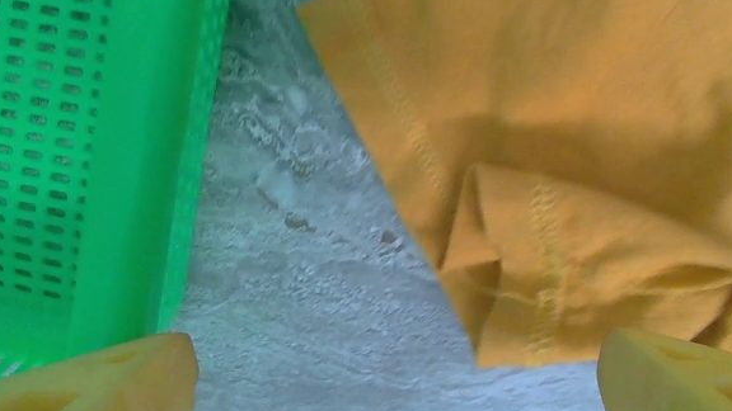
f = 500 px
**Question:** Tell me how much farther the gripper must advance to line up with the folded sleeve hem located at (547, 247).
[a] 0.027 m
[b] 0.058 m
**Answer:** b

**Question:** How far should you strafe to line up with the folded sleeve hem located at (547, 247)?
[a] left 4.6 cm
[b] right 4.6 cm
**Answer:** b

